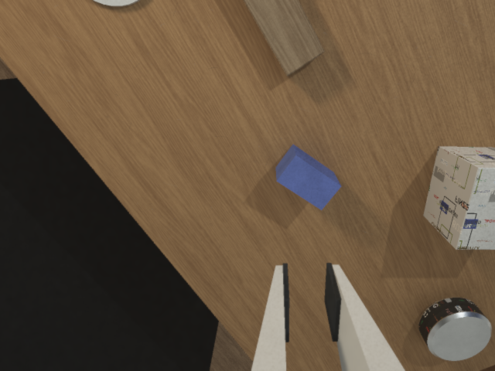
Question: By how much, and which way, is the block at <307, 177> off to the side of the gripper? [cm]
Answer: right by 2.0

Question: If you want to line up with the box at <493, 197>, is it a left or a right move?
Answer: right

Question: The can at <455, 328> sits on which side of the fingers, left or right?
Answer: right

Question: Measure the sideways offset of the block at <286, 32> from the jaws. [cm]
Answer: left by 0.1

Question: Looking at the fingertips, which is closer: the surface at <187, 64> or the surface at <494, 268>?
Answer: surface at <187, 64>

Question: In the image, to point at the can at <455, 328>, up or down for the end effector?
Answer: down

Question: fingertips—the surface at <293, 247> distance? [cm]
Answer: 28.9

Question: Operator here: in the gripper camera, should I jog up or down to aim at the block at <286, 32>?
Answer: up

